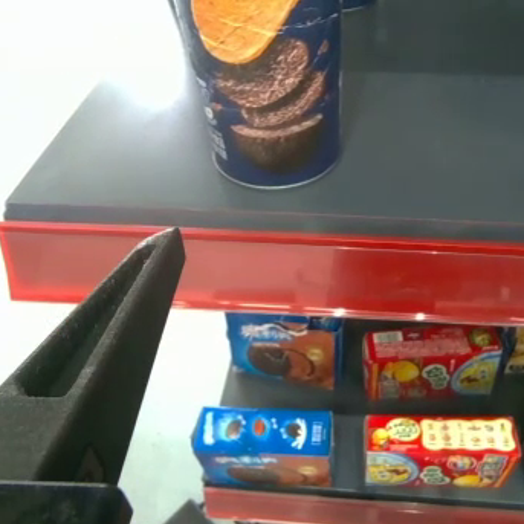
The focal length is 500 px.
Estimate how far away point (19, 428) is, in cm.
7.3
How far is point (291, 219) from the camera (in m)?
0.23
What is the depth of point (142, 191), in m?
0.24
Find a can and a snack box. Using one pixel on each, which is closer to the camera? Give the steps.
Can: pixel (262, 43), depth ≈ 19.3 cm
Snack box: pixel (426, 449), depth ≈ 47.2 cm
Compare the depths: 19.3 < 47.2
Closer to the camera: can
